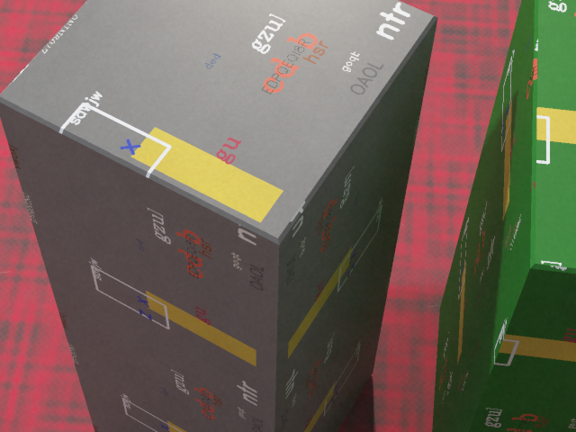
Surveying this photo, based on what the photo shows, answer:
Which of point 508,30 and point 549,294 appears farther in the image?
point 508,30

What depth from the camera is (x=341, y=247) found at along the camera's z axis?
288mm

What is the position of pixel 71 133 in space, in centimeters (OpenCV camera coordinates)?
(-4.6, -1.7, 24.9)

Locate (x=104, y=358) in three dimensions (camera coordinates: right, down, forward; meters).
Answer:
(-0.053, 0.042, 0.345)

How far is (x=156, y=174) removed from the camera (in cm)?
24.4

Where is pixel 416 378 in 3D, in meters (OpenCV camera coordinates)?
(0.046, 0.059, 0.427)

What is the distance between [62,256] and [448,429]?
0.13m

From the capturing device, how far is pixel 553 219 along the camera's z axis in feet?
0.80

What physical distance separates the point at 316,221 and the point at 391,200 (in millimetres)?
67

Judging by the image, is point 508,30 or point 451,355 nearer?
point 451,355

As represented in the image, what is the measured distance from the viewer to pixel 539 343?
0.27 meters

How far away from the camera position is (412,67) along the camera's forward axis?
27.0 centimetres

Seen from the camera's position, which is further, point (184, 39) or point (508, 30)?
point (508, 30)

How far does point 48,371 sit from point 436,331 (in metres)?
0.14

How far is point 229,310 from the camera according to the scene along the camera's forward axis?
0.27 m

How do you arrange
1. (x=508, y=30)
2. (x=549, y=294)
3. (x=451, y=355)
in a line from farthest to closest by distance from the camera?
(x=508, y=30)
(x=451, y=355)
(x=549, y=294)

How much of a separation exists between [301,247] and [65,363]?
7.84 inches

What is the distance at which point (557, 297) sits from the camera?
0.811 ft

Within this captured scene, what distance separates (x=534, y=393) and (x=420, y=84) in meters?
0.08

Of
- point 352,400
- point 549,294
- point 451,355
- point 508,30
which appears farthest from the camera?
point 508,30

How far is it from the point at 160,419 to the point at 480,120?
8.05 inches

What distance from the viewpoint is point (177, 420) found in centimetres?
35.2

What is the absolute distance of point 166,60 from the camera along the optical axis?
26.1cm
